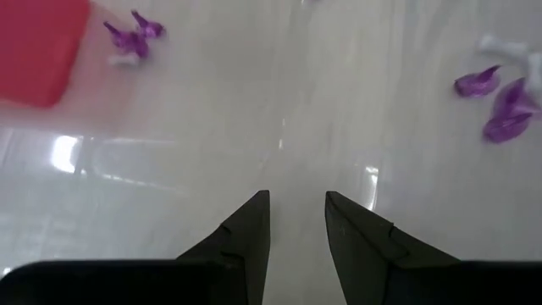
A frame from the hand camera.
Q1. Give me the fingertip distance to the tiny purple witch hat @ (151, 29). I need it in centimetres. Reply in plain English.
A1. The distance separating the tiny purple witch hat @ (151, 29) from the fingertips is 19.5 cm.

